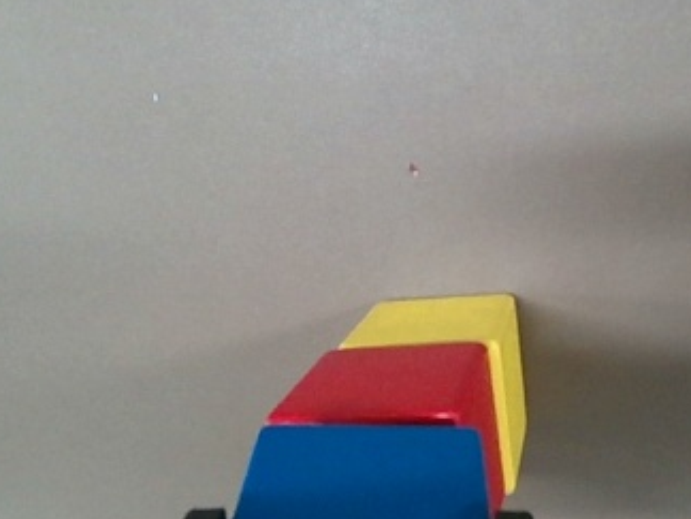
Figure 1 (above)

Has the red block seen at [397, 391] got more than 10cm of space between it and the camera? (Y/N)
Y

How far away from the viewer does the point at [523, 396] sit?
28.5cm

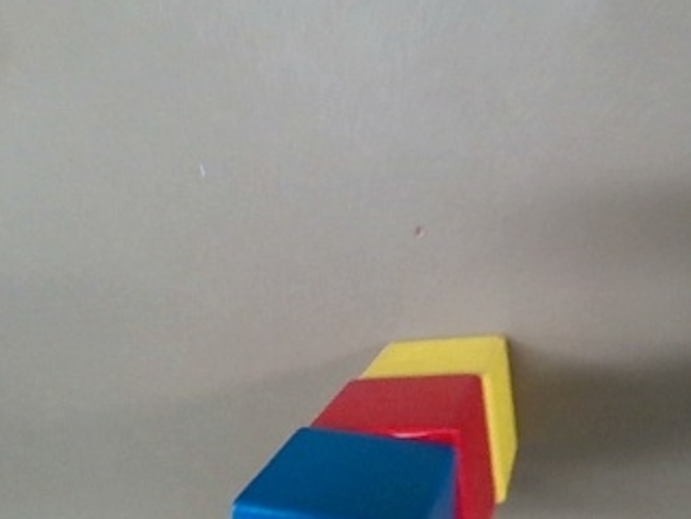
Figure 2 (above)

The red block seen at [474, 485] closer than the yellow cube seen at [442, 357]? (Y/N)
Y

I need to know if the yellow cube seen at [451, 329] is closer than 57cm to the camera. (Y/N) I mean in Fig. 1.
Y

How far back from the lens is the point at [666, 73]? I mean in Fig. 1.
24.6cm

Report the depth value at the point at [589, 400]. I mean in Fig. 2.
32.4cm

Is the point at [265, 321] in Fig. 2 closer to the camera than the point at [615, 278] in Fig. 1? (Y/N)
N

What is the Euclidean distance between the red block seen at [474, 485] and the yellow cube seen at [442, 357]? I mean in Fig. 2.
7.1cm

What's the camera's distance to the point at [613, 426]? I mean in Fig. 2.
32.3cm

